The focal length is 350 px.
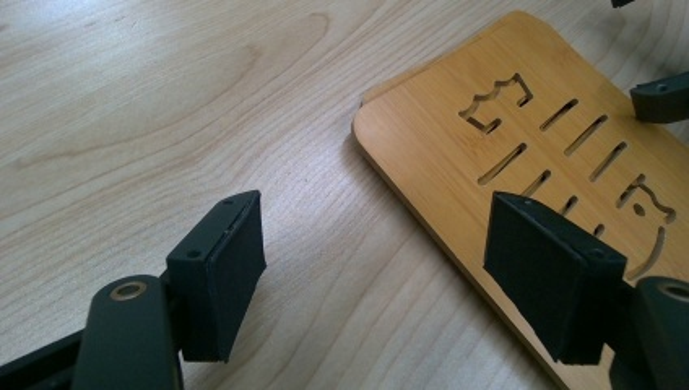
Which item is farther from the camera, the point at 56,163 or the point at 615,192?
the point at 615,192

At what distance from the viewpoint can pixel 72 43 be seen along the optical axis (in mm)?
139

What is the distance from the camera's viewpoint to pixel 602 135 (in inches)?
6.66

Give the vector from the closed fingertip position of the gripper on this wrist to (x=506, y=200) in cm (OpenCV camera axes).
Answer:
(3.2, -0.5, -2.2)

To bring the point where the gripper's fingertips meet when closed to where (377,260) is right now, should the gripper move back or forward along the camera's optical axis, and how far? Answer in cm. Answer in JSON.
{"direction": "forward", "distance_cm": 1.8}

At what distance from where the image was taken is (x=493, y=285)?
0.129 meters

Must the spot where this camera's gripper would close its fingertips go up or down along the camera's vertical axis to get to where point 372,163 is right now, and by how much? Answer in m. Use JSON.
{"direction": "up", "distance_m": 0.019}

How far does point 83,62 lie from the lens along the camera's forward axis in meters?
0.137

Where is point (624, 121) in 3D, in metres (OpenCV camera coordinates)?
(0.143, -0.037, 0.177)

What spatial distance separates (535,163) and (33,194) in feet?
0.625

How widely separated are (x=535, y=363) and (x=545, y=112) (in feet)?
0.365

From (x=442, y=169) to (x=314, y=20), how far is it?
97 mm

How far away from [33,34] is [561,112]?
233 mm

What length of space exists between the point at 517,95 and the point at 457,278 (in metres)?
0.095

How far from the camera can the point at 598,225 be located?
149mm

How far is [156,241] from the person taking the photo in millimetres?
117

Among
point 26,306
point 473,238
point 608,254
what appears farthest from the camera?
point 473,238

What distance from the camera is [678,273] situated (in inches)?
5.75

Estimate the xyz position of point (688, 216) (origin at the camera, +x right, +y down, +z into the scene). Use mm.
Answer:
(157, 10, 159)

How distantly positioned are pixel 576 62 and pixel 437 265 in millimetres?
142

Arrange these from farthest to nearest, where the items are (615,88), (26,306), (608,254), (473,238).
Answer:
(615,88), (473,238), (26,306), (608,254)

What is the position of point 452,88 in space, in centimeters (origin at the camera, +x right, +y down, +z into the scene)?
(5.0, -4.8, 16.0)

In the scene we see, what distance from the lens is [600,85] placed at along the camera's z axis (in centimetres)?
18.3

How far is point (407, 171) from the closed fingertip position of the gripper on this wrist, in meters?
0.034

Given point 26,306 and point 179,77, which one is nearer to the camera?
point 26,306

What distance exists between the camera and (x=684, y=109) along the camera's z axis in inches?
6.13

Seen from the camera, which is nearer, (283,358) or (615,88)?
(283,358)
